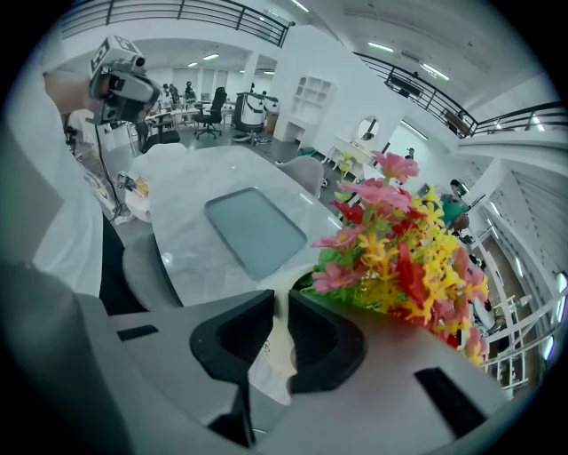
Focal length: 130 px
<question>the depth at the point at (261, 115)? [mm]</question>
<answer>Its depth is about 3118 mm.</answer>
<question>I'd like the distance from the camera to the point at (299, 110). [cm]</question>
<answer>I'd estimate 305.7 cm.</answer>
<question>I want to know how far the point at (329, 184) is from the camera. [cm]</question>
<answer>252.7 cm from the camera.</answer>
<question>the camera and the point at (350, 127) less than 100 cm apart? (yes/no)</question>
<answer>no</answer>
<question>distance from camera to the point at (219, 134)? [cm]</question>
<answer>It's 275.0 cm away.</answer>
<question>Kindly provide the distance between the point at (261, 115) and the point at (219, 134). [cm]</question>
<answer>About 133.6 cm.</answer>
